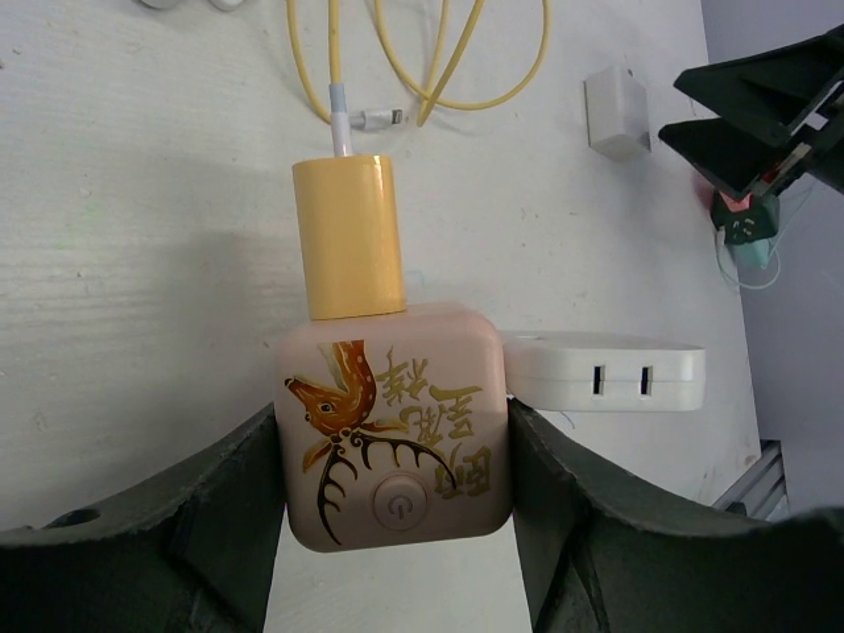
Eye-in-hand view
**Question:** I'd like the distance from the camera to the yellow cylindrical plug.
a. 132 mm
b. 63 mm
**Answer:** a. 132 mm

**Question:** Length of the white adapter at (616, 98)?
a. 43 mm
b. 119 mm
c. 72 mm
d. 26 mm
**Answer:** c. 72 mm

